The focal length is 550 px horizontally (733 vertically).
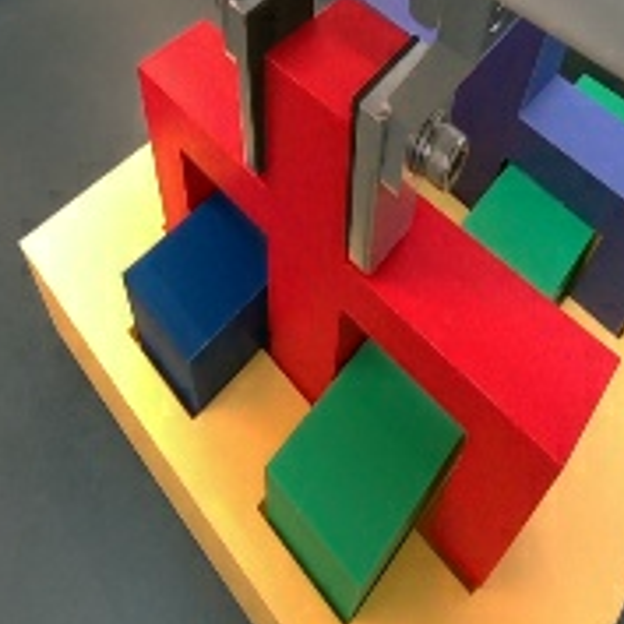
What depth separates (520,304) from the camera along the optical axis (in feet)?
0.462

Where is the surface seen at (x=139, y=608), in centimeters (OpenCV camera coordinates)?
(-6.8, 8.8, 21.5)

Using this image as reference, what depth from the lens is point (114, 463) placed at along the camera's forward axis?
240 millimetres

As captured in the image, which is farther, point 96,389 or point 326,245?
point 96,389

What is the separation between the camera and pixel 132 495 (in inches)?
9.24

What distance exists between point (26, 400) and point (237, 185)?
15.0 centimetres

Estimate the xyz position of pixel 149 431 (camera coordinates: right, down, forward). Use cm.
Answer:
(-5.7, 3.2, 19.1)

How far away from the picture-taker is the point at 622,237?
0.655 feet

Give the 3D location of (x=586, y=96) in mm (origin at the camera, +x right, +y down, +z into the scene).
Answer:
(107, -63, 215)

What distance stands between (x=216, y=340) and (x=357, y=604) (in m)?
0.075

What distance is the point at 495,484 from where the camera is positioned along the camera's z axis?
142 millimetres

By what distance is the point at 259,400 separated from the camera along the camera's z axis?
0.198m

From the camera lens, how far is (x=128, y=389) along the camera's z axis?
0.646 feet

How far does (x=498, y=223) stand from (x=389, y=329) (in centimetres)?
8.1

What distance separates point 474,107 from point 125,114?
8.55 inches

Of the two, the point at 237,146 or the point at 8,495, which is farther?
the point at 8,495

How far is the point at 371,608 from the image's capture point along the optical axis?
0.170 metres

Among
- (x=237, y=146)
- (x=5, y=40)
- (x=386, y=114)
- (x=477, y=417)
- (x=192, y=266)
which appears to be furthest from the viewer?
(x=5, y=40)

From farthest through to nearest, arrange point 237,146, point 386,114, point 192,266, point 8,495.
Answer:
1. point 8,495
2. point 192,266
3. point 237,146
4. point 386,114

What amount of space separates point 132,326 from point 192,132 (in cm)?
6.6

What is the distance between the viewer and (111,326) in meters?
0.208

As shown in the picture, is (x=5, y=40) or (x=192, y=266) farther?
(x=5, y=40)
